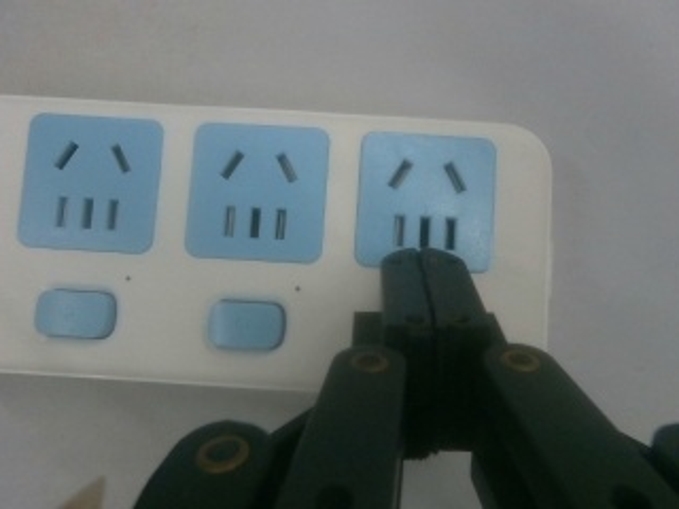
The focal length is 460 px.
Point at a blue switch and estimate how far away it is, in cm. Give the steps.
Pixel: (77, 314)
Endpoints: (35, 313), (115, 313)
Span in pixels = 115 - 35 = 80 px
Actual span ≈ 2.0 cm
Distance from the camera = focal length × actual span / span in pixels = 460 × 2.0 / 80 = 11.5 cm
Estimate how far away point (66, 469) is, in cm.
13.8
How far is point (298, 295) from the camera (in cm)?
11.4
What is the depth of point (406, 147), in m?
0.117
